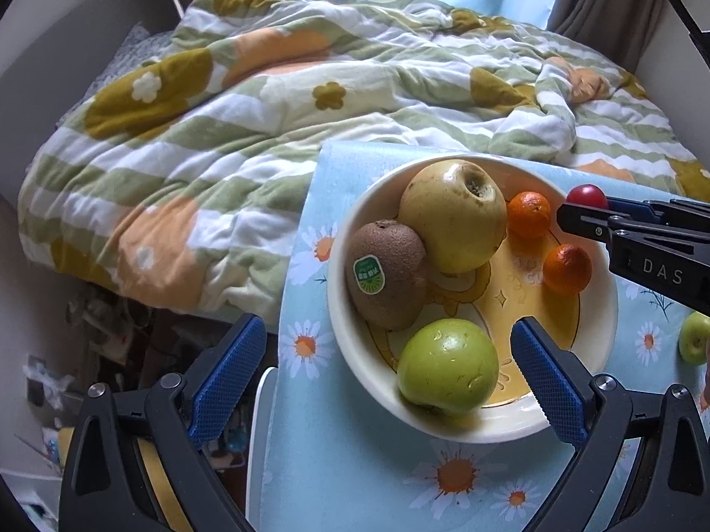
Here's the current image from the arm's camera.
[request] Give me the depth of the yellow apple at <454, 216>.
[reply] Approximately 0.166 m.
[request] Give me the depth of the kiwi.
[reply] Approximately 0.160 m.
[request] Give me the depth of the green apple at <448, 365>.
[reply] Approximately 0.130 m.
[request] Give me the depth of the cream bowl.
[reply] Approximately 0.167 m.
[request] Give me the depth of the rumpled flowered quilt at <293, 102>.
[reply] Approximately 0.540 m.
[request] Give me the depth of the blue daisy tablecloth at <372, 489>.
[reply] Approximately 0.138 m.
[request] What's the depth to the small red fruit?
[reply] The depth is 0.168 m.
